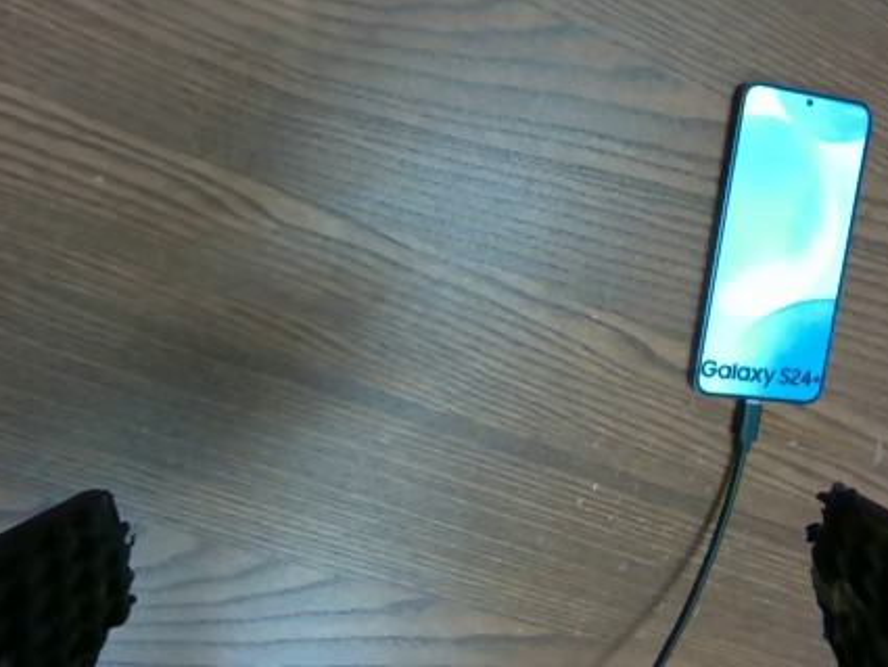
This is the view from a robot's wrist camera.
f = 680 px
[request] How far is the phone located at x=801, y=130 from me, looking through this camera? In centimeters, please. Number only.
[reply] 33.7
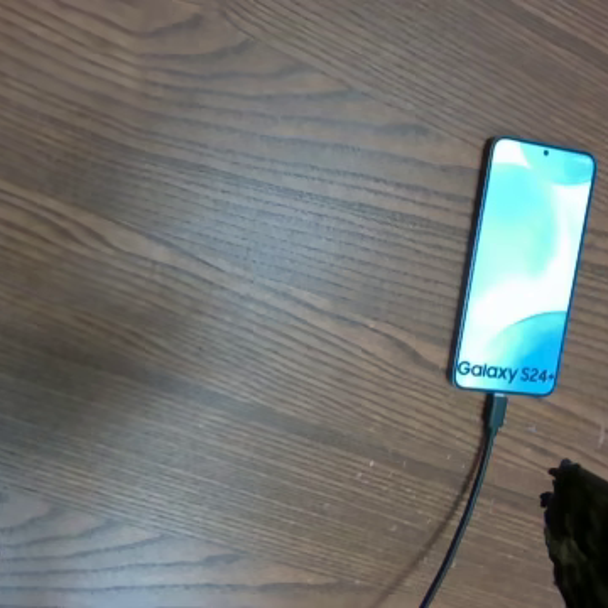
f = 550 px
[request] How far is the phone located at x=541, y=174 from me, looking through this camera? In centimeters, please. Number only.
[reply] 33.7
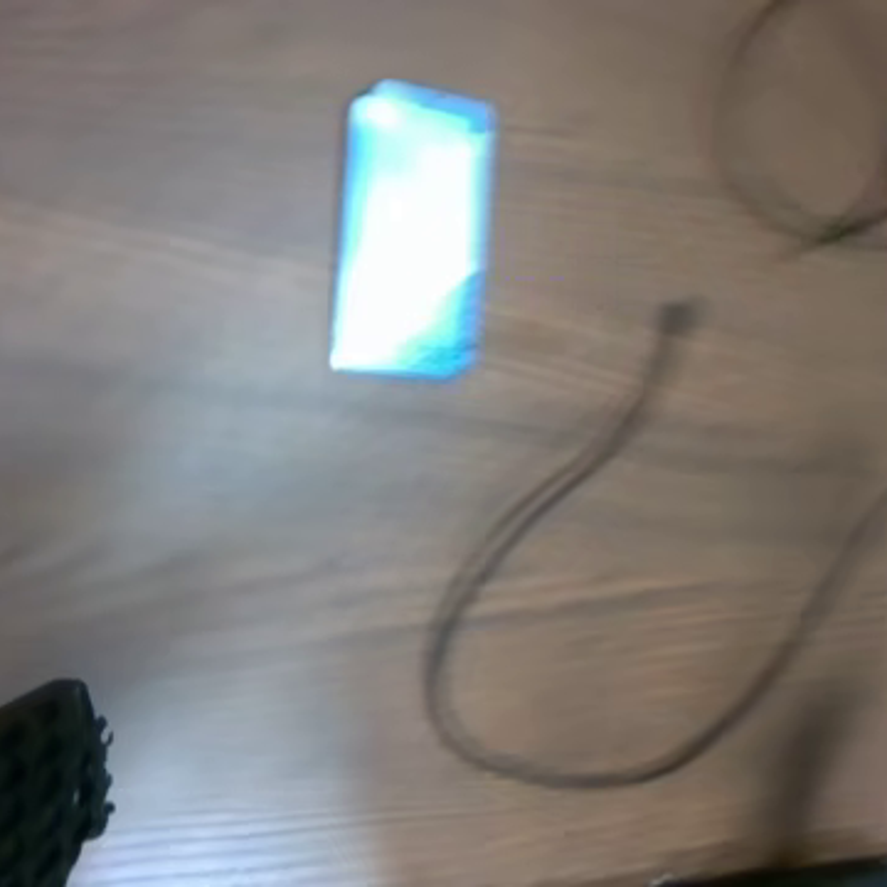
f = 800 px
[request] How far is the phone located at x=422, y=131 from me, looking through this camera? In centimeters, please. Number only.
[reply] 46.2
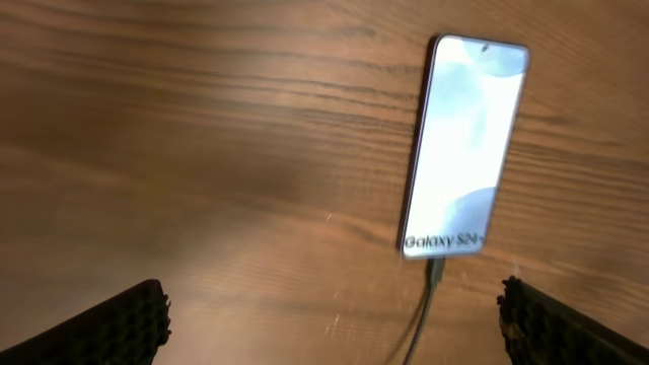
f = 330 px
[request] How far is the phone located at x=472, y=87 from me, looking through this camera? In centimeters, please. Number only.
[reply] 22.0
